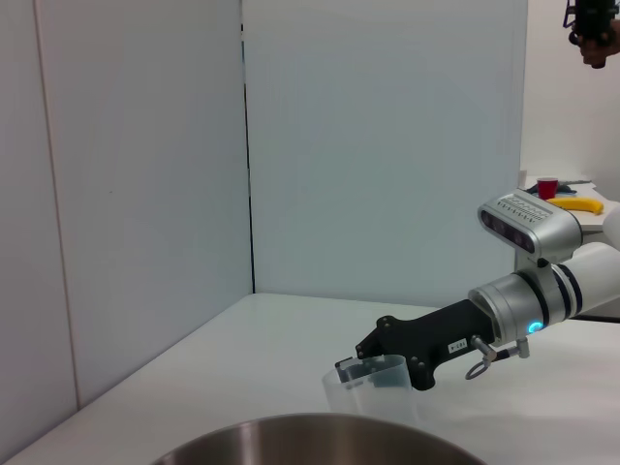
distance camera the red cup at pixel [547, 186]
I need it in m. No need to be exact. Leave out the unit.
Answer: 1.98
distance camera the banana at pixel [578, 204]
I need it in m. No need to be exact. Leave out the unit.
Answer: 1.83
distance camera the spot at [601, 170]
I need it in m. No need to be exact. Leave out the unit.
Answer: 2.41
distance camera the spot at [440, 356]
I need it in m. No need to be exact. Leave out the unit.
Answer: 0.52
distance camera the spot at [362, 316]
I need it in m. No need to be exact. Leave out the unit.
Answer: 0.85
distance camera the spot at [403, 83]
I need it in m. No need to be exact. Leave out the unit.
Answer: 0.84
